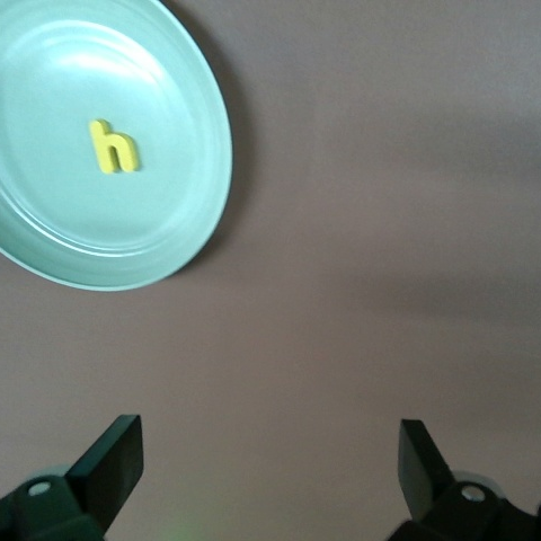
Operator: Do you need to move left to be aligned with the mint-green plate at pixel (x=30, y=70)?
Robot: Yes.
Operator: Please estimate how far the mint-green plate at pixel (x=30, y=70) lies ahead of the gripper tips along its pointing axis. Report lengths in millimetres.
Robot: 124
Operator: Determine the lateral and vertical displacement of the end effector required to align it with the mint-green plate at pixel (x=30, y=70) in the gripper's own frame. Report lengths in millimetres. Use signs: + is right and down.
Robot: -159, -181
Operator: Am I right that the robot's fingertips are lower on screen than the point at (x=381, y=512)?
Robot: No.
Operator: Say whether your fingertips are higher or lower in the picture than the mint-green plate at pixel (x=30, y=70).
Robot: Lower.
